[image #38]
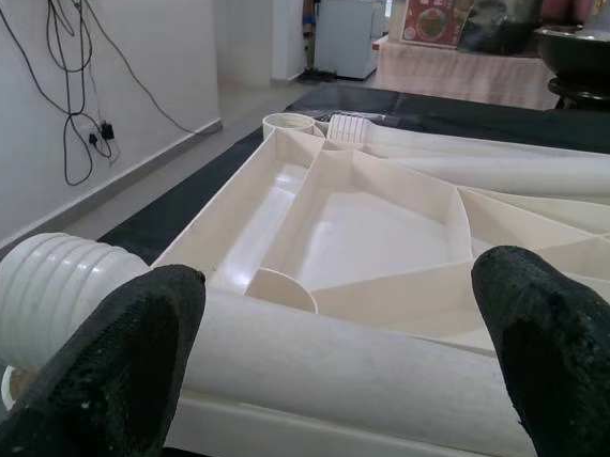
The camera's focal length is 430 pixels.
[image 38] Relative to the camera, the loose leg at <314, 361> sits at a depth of 146mm.
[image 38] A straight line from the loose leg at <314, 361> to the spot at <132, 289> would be 81mm long.
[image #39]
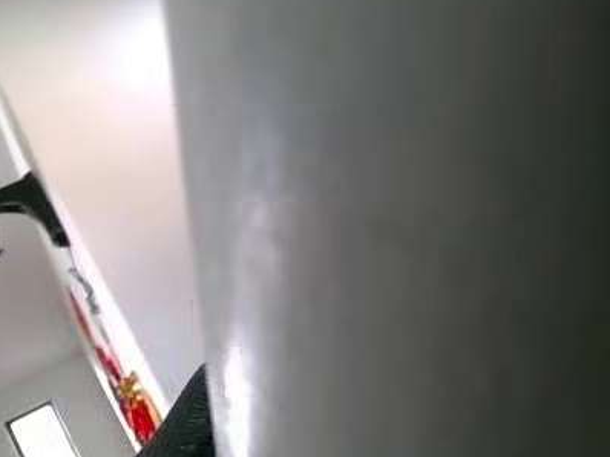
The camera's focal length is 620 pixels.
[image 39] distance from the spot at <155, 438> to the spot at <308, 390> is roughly 25mm
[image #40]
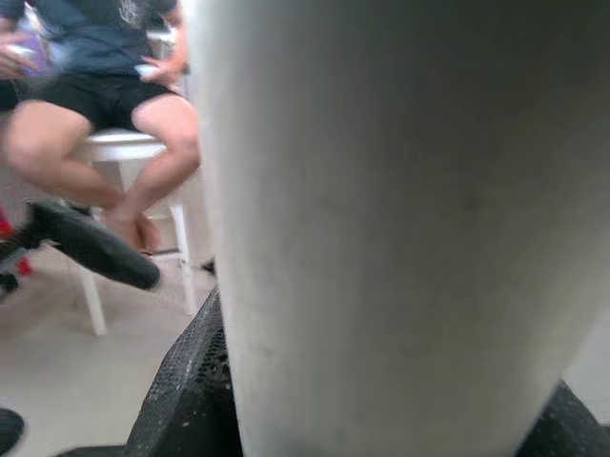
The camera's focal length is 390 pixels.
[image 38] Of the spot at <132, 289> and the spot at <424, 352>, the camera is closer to the spot at <132, 289>.
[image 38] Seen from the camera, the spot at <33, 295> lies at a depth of 130mm.
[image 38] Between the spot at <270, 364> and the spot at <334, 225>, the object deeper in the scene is the spot at <334, 225>.
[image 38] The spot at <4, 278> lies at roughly 132mm from the camera.
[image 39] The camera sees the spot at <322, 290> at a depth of 51mm.
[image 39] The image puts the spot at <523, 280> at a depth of 47mm.
